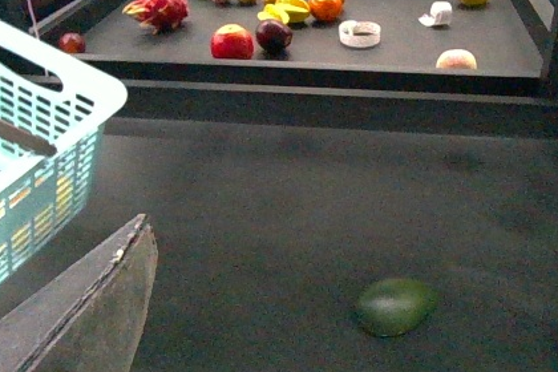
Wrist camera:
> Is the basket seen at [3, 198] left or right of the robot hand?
Looks like left.
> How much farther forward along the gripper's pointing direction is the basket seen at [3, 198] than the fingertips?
267 mm ahead.
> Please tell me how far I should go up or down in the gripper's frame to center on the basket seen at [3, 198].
You'd move 216 mm down.
